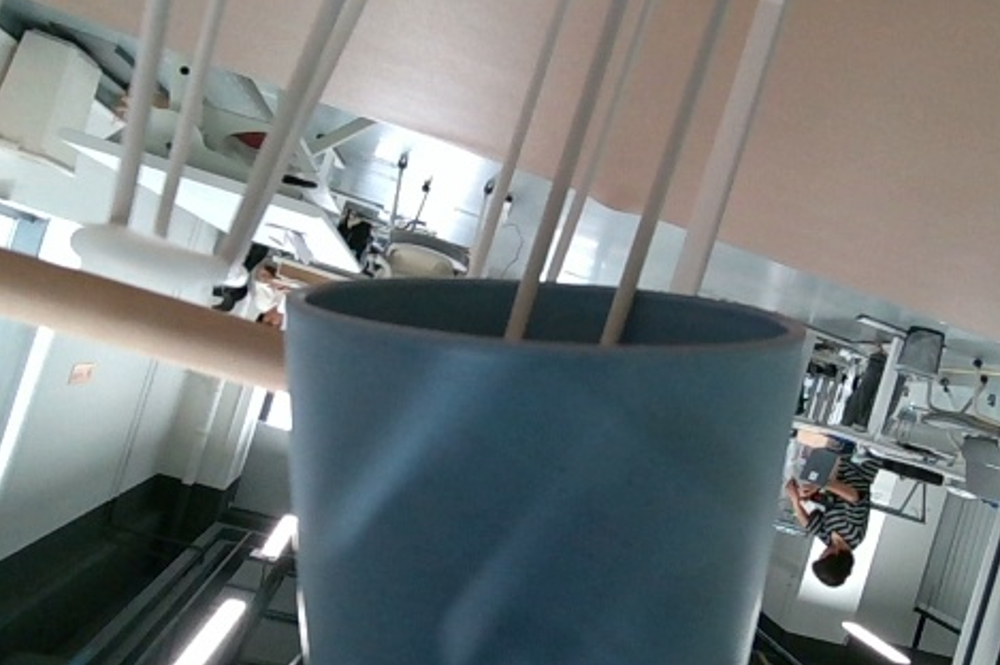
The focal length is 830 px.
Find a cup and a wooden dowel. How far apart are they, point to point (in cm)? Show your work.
Cup: at (538, 548), depth ≈ 10.0 cm
Wooden dowel: at (90, 303), depth ≈ 15.8 cm
Difference in the image plane ≈ 9.6 cm
Depth difference = 15.8 - 10.0 = 5.8 cm
Straight-line distance = √(difference in the image plane² + depth difference²) = √(9.6² + 5.8²) = 11.2 cm
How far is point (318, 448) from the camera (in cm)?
10.8
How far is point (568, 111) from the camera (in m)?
0.488
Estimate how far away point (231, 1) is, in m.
0.462
